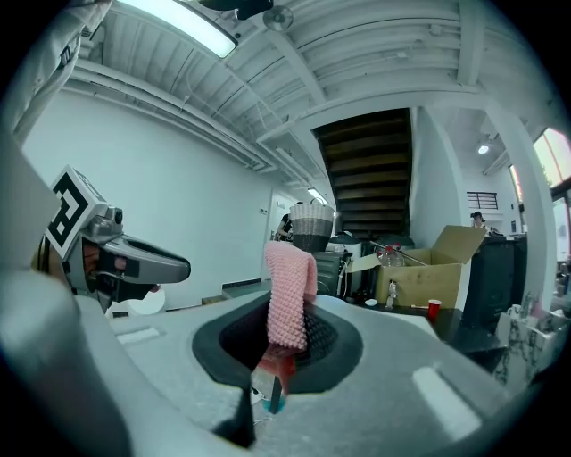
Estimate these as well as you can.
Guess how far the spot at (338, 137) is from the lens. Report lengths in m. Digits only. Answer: 1.61
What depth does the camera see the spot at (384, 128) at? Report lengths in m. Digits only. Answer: 1.25
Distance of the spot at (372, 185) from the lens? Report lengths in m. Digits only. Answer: 1.94
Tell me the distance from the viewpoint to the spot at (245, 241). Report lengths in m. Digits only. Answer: 2.45
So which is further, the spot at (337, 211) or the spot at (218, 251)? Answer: spot at (337, 211)
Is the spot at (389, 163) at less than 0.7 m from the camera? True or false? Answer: False.
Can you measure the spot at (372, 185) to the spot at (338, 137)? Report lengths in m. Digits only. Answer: 0.96
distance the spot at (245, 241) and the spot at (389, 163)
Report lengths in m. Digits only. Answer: 2.65
